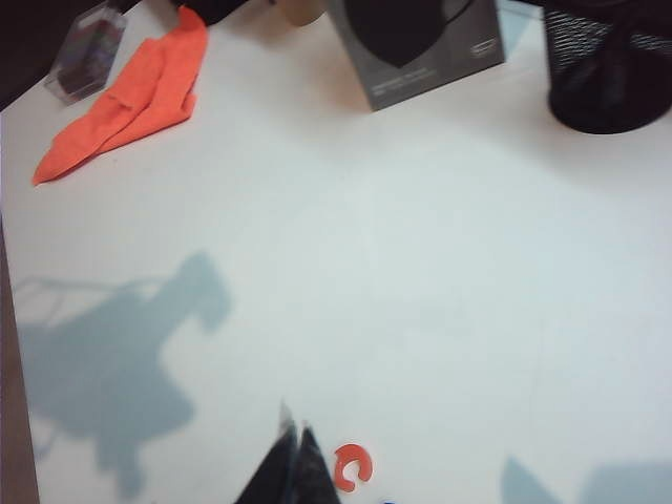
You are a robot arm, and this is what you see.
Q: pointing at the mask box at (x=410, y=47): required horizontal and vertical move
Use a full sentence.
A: Aligning the claw with the mask box in the tool frame takes 57 mm right and 19 mm up.
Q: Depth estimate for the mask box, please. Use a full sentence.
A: The distance from the camera to the mask box is 388 mm.
